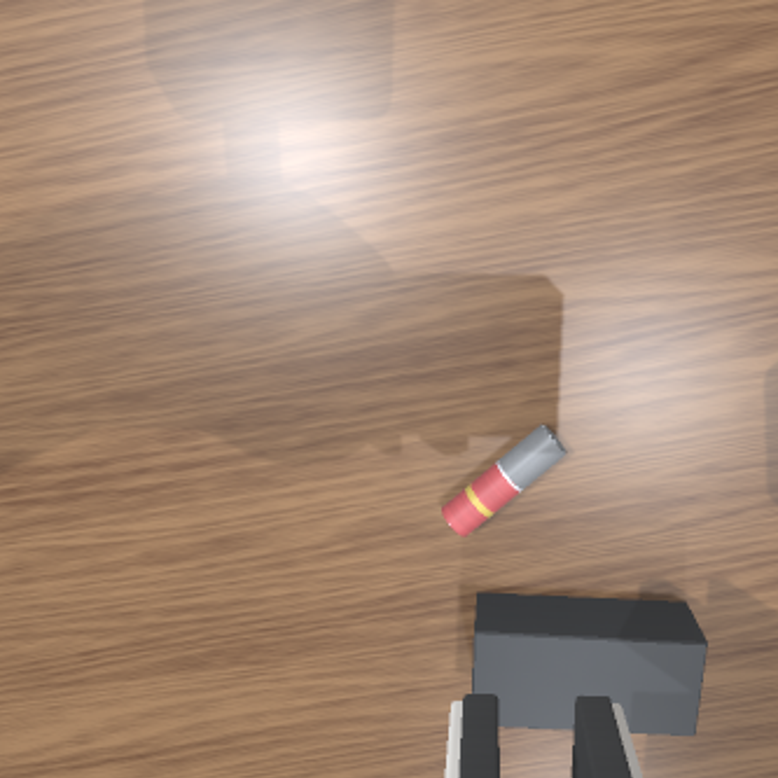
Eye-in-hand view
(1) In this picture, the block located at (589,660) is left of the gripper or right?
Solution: right
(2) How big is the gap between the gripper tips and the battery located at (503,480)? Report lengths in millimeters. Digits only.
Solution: 133
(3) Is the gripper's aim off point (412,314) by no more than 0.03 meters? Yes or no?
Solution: No
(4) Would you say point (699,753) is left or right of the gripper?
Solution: right
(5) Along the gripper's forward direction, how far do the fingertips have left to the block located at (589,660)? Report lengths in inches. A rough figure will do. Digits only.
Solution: 5
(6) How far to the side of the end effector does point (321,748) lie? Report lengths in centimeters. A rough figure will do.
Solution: 8 to the left
